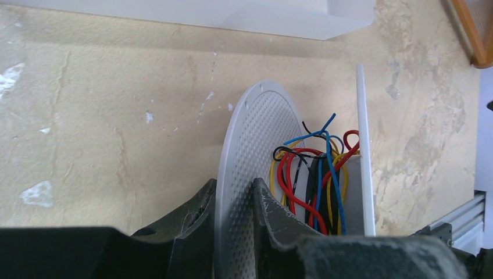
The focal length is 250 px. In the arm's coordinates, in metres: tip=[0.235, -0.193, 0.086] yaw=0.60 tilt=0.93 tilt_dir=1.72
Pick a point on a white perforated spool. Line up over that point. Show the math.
White perforated spool: pixel (264, 123)
Going straight down, the gripper lands at: (237, 184)
Offset right in the picture ≈ 0.030 m
Offset up in the picture ≈ 0.037 m
Picture right, in the arm's axes = (cos(yaw), sin(yaw)) = (cos(0.60), sin(0.60)) = (0.825, 0.565)
Picture up, in the arm's axes = (-sin(yaw), cos(yaw)) = (-0.565, 0.825)
Move = offset right × picture right + offset up × picture up = 0.030 × (0.825, 0.565) + 0.037 × (-0.565, 0.825) = (0.004, 0.047) m
Target = tip + move = (0.235, -0.193) + (0.004, 0.047) = (0.239, -0.146) m
Distance to move = √(0.004² + 0.047²) = 0.047 m
Lined up before moving (within 0.02 m)? 0.047 ≥ 0.02, so no
